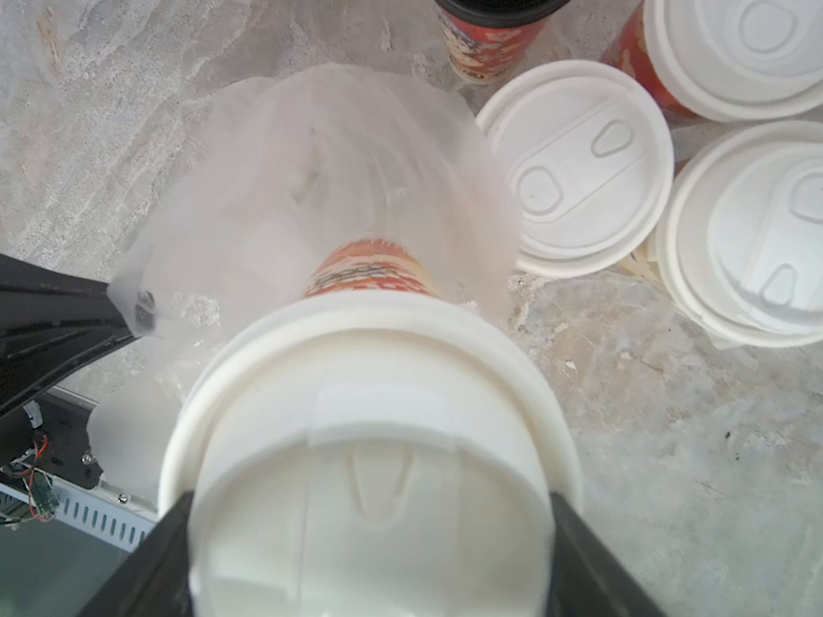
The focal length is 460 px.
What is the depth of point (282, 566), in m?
0.078
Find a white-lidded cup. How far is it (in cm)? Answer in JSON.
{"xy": [775, 249], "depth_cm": 18.5}
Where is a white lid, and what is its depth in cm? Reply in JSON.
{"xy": [575, 130], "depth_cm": 19.4}
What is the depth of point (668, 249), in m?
0.202
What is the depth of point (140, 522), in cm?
45.5
